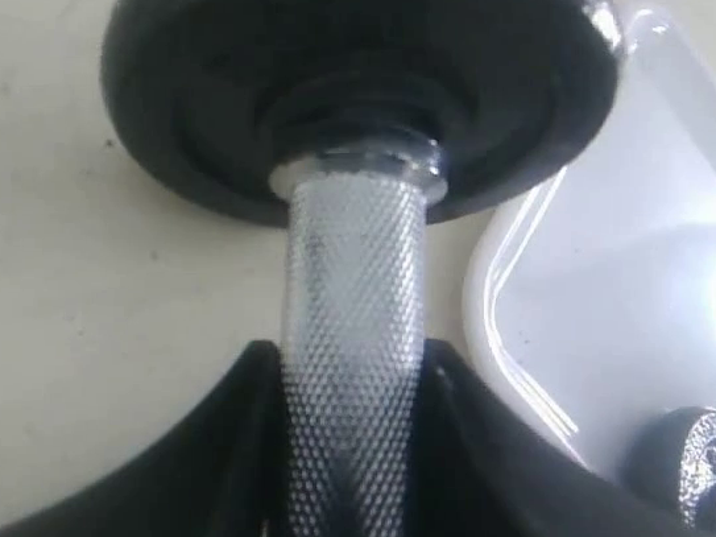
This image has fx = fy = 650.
<question>Along the viewing direction, how far away is point column 202, row 334? Answer in a sentence.</question>
<answer>The depth is 14.5cm.</answer>
<question>Between point column 32, row 347 and point column 438, row 292, which is further from where the shot was taken? Answer in a sentence.</question>
<answer>Point column 438, row 292 is the farther one.</answer>
<question>does point column 690, row 432 exceed 36cm in distance from the camera
Answer yes or no.</question>
<answer>no</answer>
<question>What is the true 3D distance from point column 77, row 393 to point column 438, row 292? Tell me briefly.</question>
<answer>Estimated: 9.2cm.</answer>
